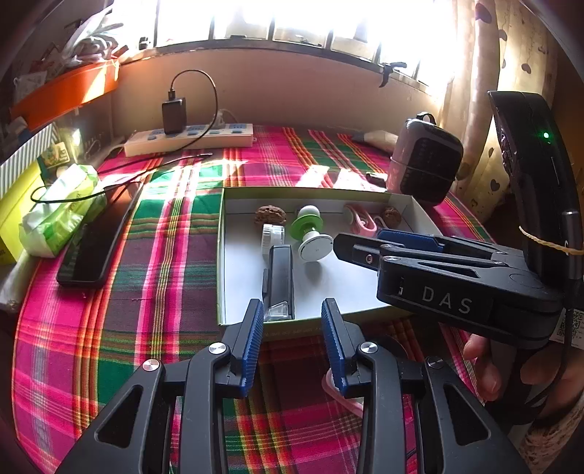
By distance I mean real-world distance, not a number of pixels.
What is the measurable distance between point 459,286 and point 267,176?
0.938 ft

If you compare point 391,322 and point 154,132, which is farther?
point 154,132

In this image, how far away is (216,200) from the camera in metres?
0.25

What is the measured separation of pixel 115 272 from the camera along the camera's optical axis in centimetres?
16.7

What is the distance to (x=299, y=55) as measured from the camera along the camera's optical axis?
1.245 ft

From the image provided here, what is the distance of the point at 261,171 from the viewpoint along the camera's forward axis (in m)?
0.31

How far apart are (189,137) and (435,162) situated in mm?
402

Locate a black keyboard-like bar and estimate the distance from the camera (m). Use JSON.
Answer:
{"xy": [98, 237], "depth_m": 0.183}

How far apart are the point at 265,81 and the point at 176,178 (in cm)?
33.8

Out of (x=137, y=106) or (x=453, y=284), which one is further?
(x=137, y=106)

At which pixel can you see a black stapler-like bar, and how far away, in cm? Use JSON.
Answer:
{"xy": [281, 280], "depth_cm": 15.9}

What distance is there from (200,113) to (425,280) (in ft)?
1.84

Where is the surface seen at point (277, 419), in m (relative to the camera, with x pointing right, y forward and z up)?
(-0.010, 0.117, -0.113)

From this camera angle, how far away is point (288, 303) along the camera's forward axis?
0.14m

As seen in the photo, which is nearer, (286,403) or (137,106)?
(286,403)

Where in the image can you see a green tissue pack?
(58, 212)

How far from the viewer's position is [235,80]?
399 millimetres

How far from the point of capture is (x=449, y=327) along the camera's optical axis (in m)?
0.18

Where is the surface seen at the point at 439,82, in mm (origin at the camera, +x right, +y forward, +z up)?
(461, 443, 516)

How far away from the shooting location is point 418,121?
0.24m
